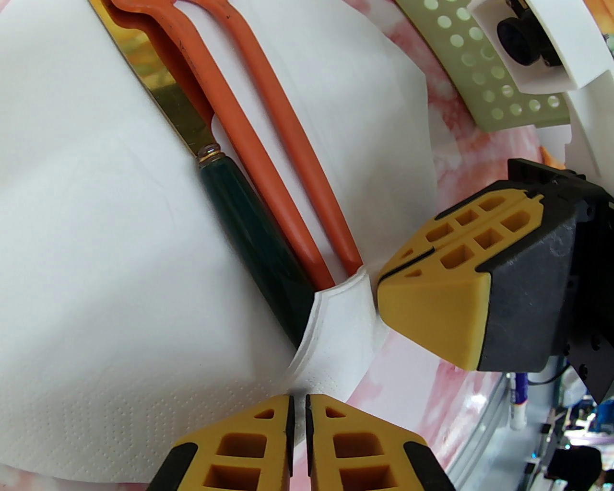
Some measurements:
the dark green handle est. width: 13 millimeters
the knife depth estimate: 73 millimeters
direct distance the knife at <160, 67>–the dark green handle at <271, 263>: 64 millimeters
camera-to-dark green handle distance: 86 millimeters
